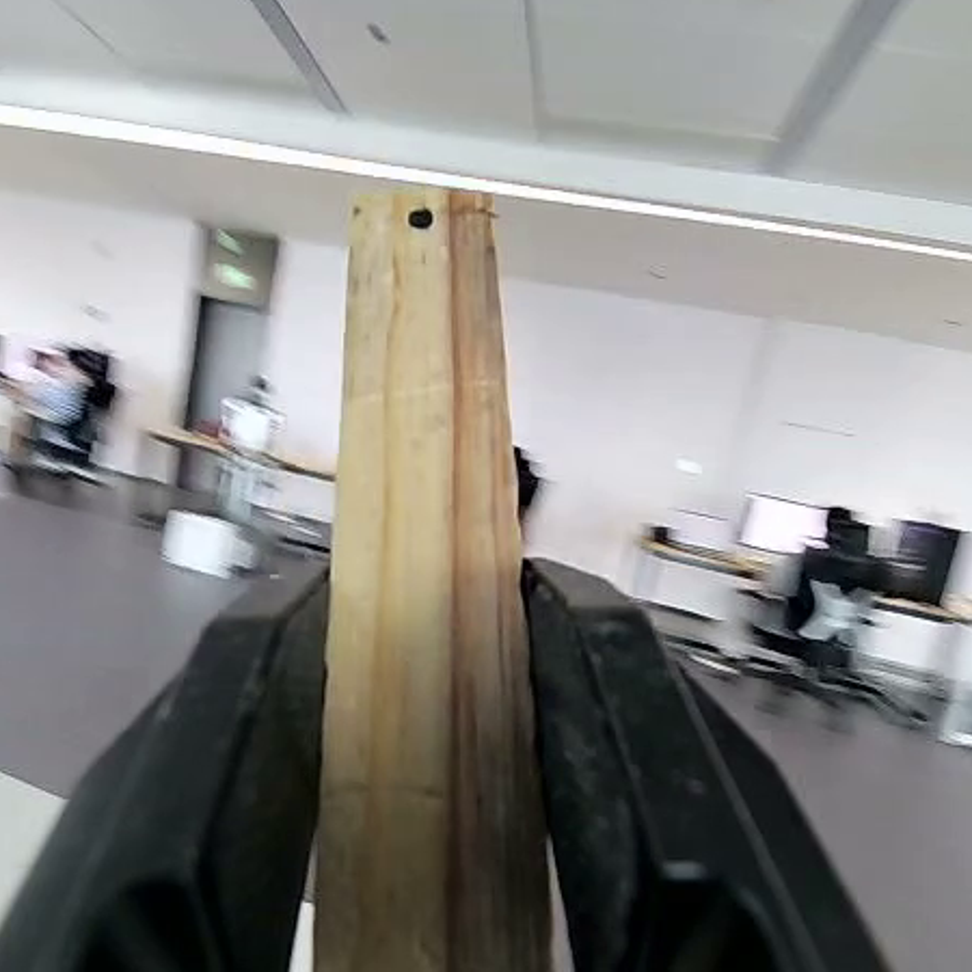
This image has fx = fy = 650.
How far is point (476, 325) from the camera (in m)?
0.10
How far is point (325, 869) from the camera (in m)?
0.08
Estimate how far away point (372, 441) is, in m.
0.10
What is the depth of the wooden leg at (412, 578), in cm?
8.9
